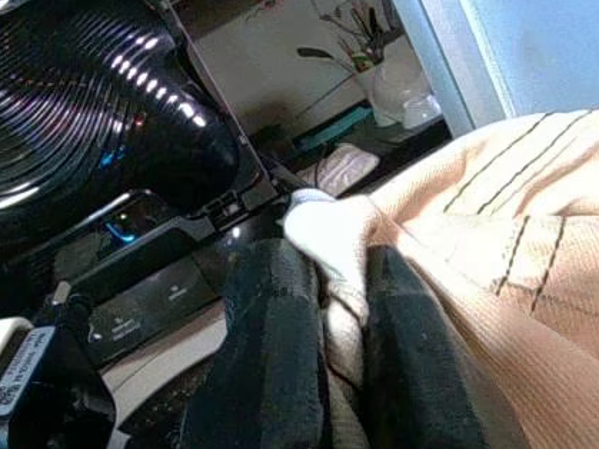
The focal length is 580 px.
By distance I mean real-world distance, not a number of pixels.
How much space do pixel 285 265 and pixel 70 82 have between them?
0.677 meters

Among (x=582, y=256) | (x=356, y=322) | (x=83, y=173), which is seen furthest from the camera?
(x=83, y=173)

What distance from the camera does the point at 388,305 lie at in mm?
75

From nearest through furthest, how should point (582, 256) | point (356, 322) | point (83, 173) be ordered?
point (356, 322) → point (582, 256) → point (83, 173)

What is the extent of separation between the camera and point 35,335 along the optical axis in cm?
14.9

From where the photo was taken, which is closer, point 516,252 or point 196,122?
point 516,252

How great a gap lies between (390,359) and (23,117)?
71.9 cm

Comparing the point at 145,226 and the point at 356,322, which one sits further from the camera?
the point at 145,226

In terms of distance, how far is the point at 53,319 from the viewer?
16.6 cm

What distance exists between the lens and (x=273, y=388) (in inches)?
2.44

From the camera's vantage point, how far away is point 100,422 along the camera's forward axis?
157 millimetres

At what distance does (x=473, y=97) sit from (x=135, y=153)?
479 mm

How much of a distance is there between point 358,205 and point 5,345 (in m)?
0.106

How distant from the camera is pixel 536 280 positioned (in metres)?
0.104

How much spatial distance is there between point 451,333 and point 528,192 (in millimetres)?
52

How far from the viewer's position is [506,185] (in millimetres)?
113

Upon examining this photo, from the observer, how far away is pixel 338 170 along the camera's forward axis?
44.52 inches

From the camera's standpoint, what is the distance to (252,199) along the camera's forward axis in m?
0.766

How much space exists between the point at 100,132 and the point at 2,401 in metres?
0.609

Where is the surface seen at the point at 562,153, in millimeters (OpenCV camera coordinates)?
(51, -14, 114)

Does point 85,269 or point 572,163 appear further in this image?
point 85,269

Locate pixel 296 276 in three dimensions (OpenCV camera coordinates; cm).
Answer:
(-0.1, 0.7, 8.0)

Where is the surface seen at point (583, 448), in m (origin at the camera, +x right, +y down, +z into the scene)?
(0.037, 0.029, 0.075)
